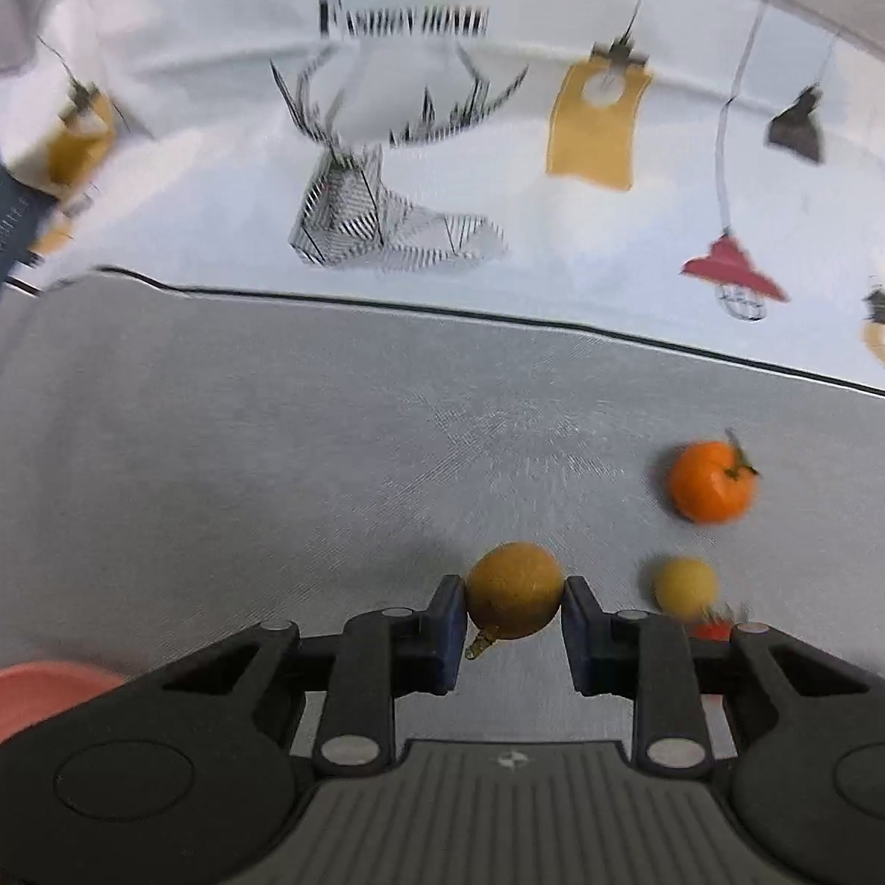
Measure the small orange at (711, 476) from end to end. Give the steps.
Physical size ≈ 3.6 cm
Endpoints: (709, 441), (714, 523)
Size in pixels = √((714 − 709)² + (523 − 441)²) = 82 px
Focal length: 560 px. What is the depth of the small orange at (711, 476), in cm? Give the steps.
Depth = focal length × physical size / size in pixels = 560 × 3.6 / 82 = 24.6 cm
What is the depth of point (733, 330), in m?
0.309
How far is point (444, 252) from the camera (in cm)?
29.7
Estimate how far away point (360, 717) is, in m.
0.067
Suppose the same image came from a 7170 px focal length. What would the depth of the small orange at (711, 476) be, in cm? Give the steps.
Depth = focal length × physical size / size in pixels = 7170 × 3.6 / 82 = 314.8 cm
